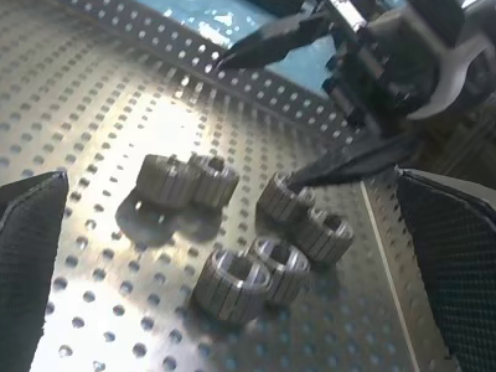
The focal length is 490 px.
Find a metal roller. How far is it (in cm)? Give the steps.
Location: (231, 290)
Edge pixels: (219, 320), (246, 254)
Apparent size = √((246 − 219)² + (320 − 254)²) = 71 px
Real size ≈ 3.8 cm
Distance from the camera = focal length × real size ÷ apparent size = 490 × 3.8 ÷ 71 = 26.2 cm
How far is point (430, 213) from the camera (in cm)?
9.1
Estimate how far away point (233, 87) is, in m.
0.488
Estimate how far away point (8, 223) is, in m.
0.074
